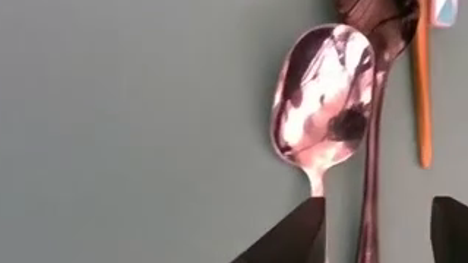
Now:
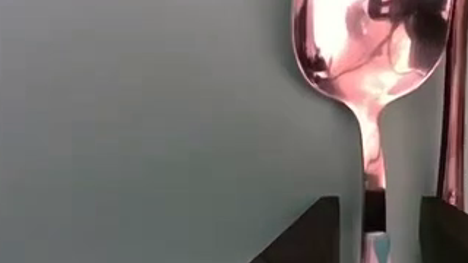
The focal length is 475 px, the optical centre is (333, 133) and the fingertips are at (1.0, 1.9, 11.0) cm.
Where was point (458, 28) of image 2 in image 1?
[372, 124]
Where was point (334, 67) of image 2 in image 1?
[296, 147]
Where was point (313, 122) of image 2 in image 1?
[279, 181]
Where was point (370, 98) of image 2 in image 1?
[318, 165]
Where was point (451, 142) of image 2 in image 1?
[369, 192]
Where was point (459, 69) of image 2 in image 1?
[373, 149]
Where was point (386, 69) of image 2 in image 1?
[329, 147]
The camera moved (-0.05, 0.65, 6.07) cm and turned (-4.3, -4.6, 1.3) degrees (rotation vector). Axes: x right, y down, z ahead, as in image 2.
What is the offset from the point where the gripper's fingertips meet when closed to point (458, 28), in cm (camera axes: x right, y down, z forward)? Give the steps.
Same point in image 1: (372, 124)
Lens distortion: small
Without the rotation = (372, 124) rotated by (4.3, 4.6, -1.3) degrees = (410, 87)
Shift in y = 87 − 28 = 59 px
Pixels from centre = 87 − 133 = -46 px
Depth = (focal length × move down − pixels from centre × move ahead) ÷ shift = (475 × 0.65 − (-46) × 6.07) ÷ 59 = (308.75 − (-279.22)) ÷ 59 = 587.97 ÷ 59 = 10.0 cm
Right of the camera = (x − centre x) × depth ÷ focal length = (458 − 333) × 10.0 ÷ 475 = 2.6 cm
Down from the camera = (y − centre y) × depth ÷ focal length = (28 − 133) × 10.0 ÷ 475 = -2.2 cm
Offset = (right, down, depth) − fingertips = (2.6, -2.2, 10.0) − (1.0, 1.9, 11.0) = (1.6, -4.1, -1.0) cm
Would closing now pinch that exact spot? no
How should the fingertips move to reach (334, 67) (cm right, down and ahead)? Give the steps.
Same point in image 1: (296, 147)
Lens distortion: small
Without the rotation = (296, 147) rotated by (4.3, 4.6, -1.3) degrees = (334, 112)
Shift in y = 112 − 67 = 45 px
Pixels from centre = 112 − 133 = -21 px
Depth = (focal length × move down − pixels from centre × move ahead) ÷ shift = (475 × 0.65 − (-21) × 6.07) ÷ 45 = (308.75 − (-127.47)) ÷ 45 = 436.22 ÷ 45 = 9.7 cm
Right of the camera = (x − centre x) × depth ÷ focal length = (334 − 333) × 9.7 ÷ 475 = 0.0 cm
Down from the camera = (y − centre y) × depth ÷ focal length = (67 − 133) × 9.7 ÷ 475 = -1.3 cm
Offset = (right, down, depth) − fingertips = (0.0, -1.3, 9.7) − (1.0, 1.9, 11.0) = (-1.0, -3.2, -1.3) cm
Would closing now pinch that exact spot? no
